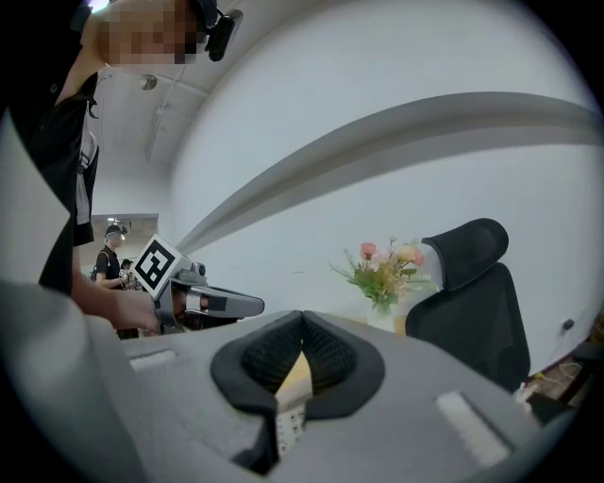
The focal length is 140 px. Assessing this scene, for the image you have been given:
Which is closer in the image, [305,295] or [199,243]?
[305,295]

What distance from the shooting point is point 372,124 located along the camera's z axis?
0.390 metres

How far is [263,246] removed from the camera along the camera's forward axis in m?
0.884

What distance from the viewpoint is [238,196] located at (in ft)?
2.646

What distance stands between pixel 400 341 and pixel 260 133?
2.858ft

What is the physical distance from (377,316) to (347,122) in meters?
0.594

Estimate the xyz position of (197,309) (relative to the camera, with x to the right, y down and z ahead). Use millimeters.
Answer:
(-144, 95, 160)

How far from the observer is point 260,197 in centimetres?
86.0

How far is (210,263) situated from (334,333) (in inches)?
64.93

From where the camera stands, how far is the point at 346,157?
560 mm

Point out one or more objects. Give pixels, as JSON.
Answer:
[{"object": "keypad", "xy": [290, 418]}]

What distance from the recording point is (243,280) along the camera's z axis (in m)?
1.053

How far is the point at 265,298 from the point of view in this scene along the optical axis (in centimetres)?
92.4

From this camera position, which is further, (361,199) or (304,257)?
(304,257)

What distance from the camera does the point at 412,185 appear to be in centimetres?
43.8

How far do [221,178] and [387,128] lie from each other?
965 millimetres

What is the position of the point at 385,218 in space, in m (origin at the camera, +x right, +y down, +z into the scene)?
(0.328, -0.090, 0.508)

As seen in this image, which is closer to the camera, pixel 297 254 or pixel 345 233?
pixel 345 233
